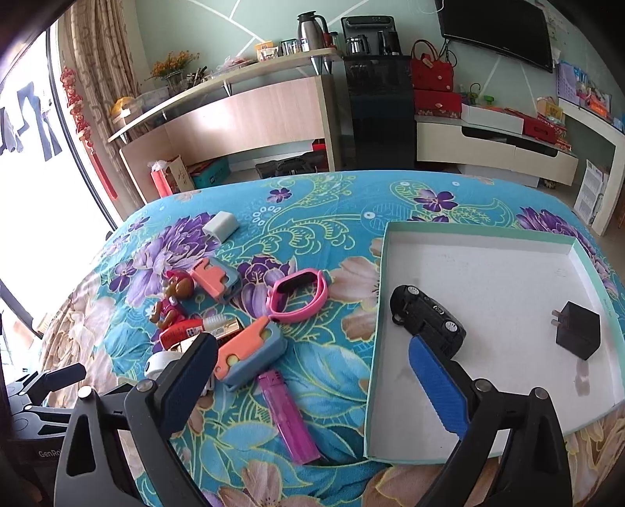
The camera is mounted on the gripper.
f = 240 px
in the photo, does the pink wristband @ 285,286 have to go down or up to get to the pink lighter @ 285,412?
down
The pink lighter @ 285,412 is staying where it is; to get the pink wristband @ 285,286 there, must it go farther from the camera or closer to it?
closer
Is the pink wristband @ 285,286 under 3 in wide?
Yes
